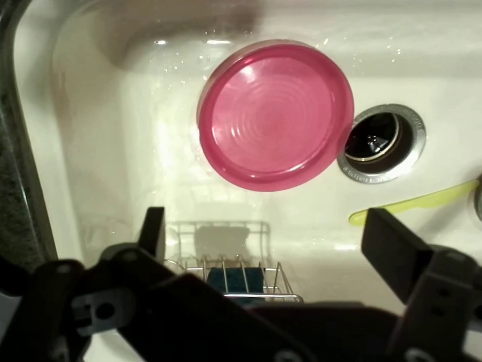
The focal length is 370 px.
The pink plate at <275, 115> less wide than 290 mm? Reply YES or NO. YES
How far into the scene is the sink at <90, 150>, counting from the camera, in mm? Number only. 348
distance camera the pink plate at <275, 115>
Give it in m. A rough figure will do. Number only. 0.45
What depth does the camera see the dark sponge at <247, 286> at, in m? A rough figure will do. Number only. 0.43
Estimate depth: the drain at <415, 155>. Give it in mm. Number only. 486
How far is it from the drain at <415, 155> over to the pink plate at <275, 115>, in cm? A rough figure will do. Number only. 20
